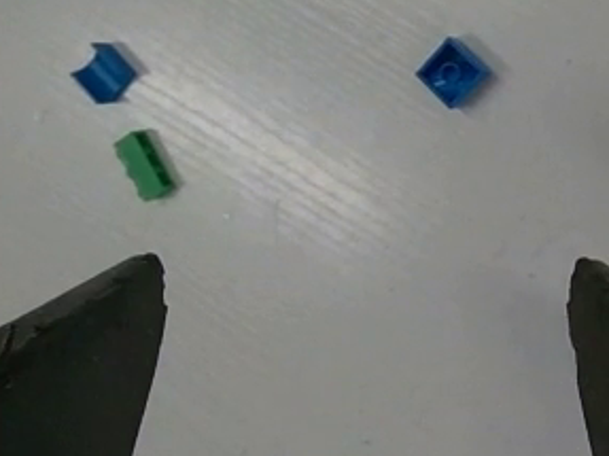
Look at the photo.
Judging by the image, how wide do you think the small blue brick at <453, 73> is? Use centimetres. 1.8 centimetres.
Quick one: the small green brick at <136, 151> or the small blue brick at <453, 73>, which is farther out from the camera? The small green brick.
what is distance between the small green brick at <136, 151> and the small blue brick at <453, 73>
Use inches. 4.7 inches.
